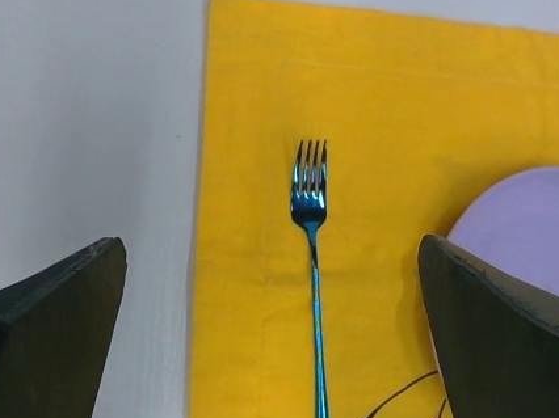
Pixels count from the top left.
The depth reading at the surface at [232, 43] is 32.7 centimetres.
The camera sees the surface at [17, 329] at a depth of 8.9 centimetres.
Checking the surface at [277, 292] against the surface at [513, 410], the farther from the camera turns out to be the surface at [277, 292].
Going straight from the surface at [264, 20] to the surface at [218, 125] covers 7.8 centimetres.
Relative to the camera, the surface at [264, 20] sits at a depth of 33.3 centimetres.
